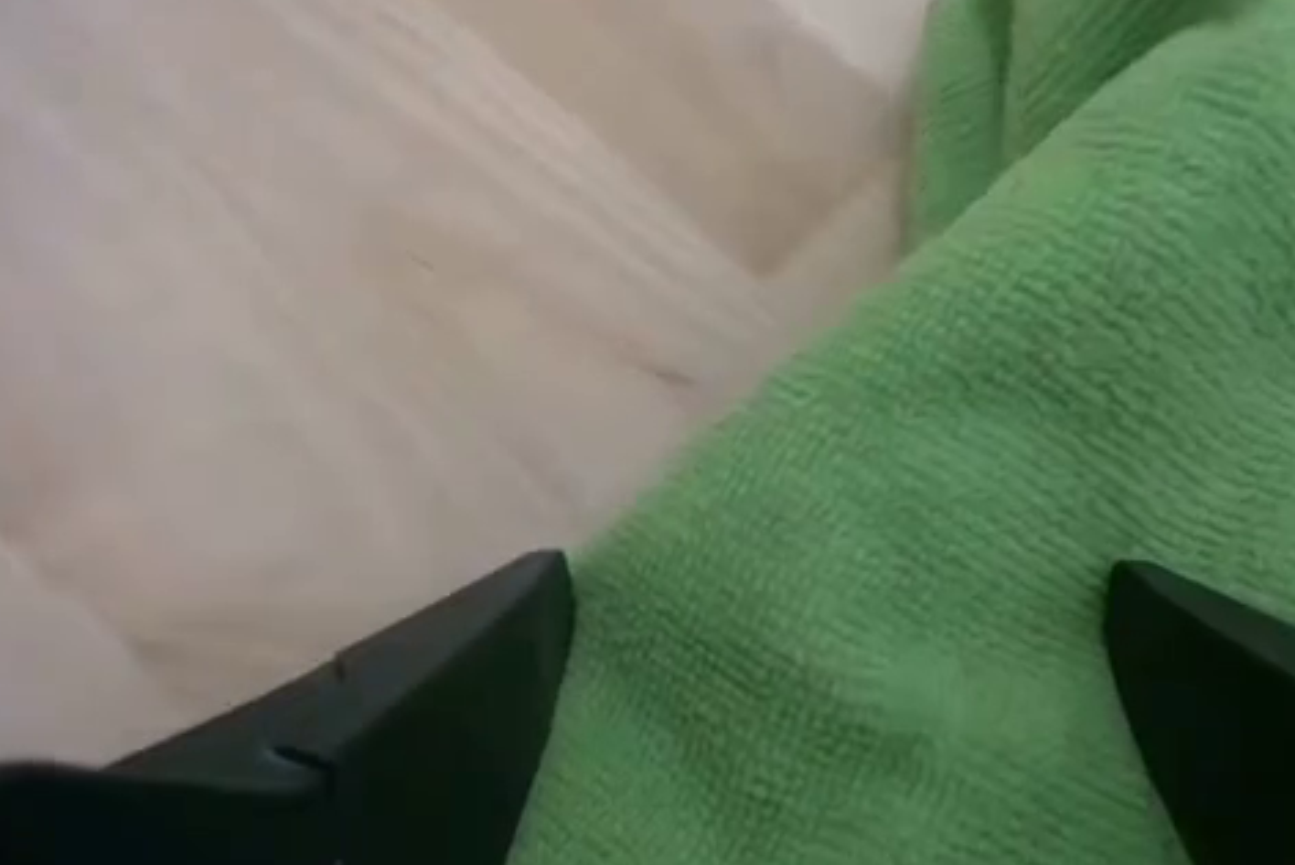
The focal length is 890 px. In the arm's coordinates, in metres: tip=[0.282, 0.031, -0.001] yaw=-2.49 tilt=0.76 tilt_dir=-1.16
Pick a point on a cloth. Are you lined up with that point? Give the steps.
Cloth: pixel (978, 569)
Where the gripper would land, going straight down: (847, 586)
Error right in the picture ~ 0.013 m
Error up in the picture ~ 0.001 m
Picture right, in the arm's axes = (cos(yaw), sin(yaw)) = (cos(-2.49), sin(-2.49)) = (-0.795, -0.606)
Picture up, in the arm's axes = (-sin(yaw), cos(yaw)) = (0.606, -0.795)
Move = error right * picture right + error up * picture up = 0.013 * (-0.795, -0.606) + 0.001 * (0.606, -0.795) = (-0.010, -0.009) m
Target = tip + move = (0.282, 0.031) + (-0.010, -0.009) = (0.272, 0.022) m
Distance to move = sqrt((-0.010)**2 + (-0.009)**2) = 0.013 m
Lined up (within 0.02 m)? 0.013 < 0.02, so yes
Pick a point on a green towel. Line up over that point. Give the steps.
Green towel: pixel (1115, 350)
Where the gripper would land, going straight down: (847, 586)
Error right in the picture ~ 0.027 m
Error up in the picture ~ 0.026 m
Picture right, in the arm's axes = (cos(yaw), sin(yaw)) = (cos(-2.49), sin(-2.49)) = (-0.795, -0.606)
Picture up, in the arm's axes = (-sin(yaw), cos(yaw)) = (0.606, -0.795)
Move = error right * picture right + error up * picture up = 0.027 * (-0.795, -0.606) + 0.026 * (0.606, -0.795) = (-0.006, -0.037) m
Target = tip + move = (0.282, 0.031) + (-0.006, -0.037) = (0.276, -0.006) m
Distance to move = sqrt((-0.006)**2 + (-0.037)**2) = 0.037 m
Already lined up (within 0.02 m)? 0.037 >= 0.02, so no
